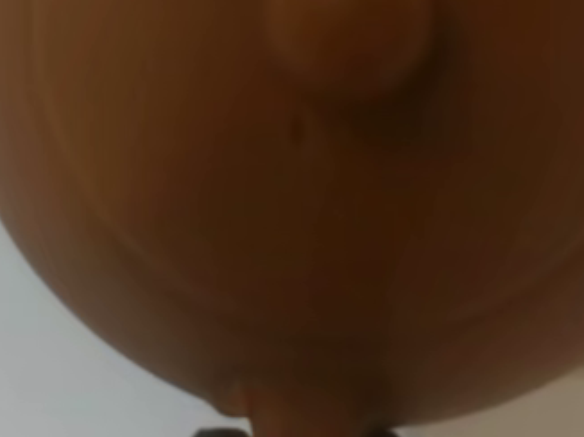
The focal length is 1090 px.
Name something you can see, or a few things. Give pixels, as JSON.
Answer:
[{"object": "teapot", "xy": [348, 81]}]

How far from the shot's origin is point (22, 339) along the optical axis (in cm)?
27.5

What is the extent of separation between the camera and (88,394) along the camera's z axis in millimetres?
279

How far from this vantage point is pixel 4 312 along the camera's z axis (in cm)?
27.2

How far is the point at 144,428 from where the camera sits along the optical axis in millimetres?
280
